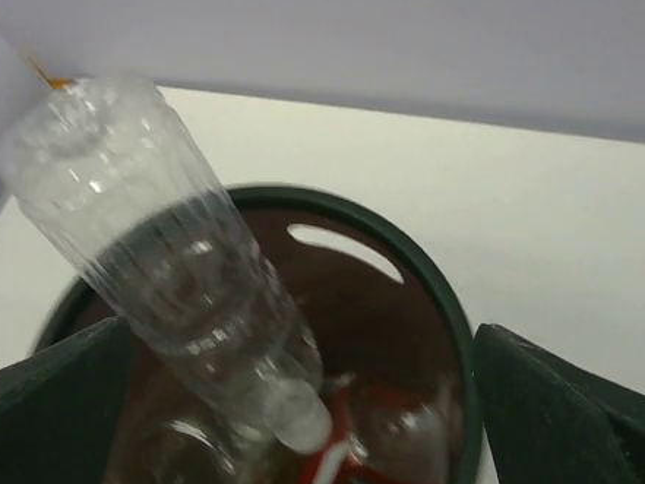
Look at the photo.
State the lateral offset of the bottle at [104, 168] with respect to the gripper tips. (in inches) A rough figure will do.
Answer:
Should be 3 in left.
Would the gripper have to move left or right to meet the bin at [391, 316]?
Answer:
Hmm, right.
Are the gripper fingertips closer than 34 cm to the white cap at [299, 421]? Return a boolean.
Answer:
True
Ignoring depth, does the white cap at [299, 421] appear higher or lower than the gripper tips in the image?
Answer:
The white cap at [299, 421] is lower in the image.
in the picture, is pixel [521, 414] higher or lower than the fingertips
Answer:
Pixel [521, 414] is lower in the picture.
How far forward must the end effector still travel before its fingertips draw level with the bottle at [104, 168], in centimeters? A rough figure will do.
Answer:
I'd say 7 cm.
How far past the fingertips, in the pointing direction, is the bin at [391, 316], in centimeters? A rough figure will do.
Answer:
About 8 cm.
